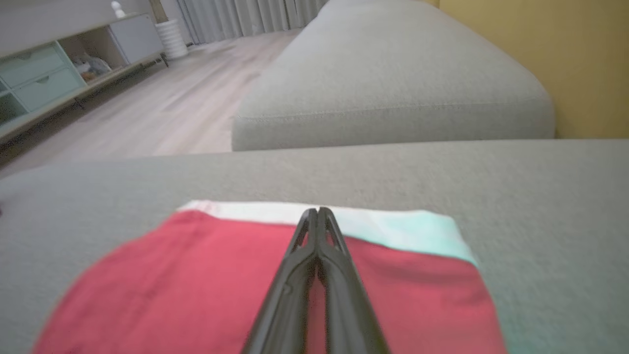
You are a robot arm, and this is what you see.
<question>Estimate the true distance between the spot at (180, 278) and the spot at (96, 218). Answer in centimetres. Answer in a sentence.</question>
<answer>The spot at (96, 218) lies at a distance from the spot at (180, 278) of about 13.6 cm.</answer>
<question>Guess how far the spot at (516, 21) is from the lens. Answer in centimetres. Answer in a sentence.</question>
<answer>Relative to the camera, the spot at (516, 21) sits at a depth of 49.7 cm.</answer>
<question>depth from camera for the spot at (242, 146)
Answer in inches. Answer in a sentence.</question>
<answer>The spot at (242, 146) sits 17.8 in from the camera.</answer>
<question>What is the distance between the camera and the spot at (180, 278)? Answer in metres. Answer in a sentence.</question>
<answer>The depth of the spot at (180, 278) is 0.134 m.</answer>
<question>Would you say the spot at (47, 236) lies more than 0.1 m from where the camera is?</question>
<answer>Yes.</answer>
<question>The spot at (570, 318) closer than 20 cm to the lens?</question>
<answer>Yes.</answer>
